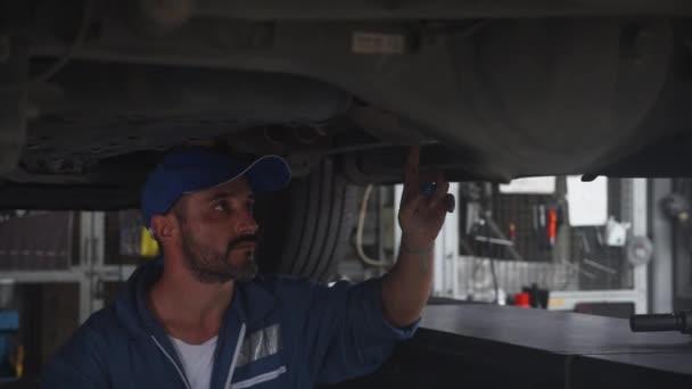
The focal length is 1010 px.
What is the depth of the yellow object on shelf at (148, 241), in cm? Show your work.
Opposite edges: (144, 226), (144, 257)
True size ≈ 15.6 cm
Size in pixels = 257 - 226 = 31 px
Depth = focal length × true size / size in pixels = 1010 × 15.6 / 31 = 508.3 cm
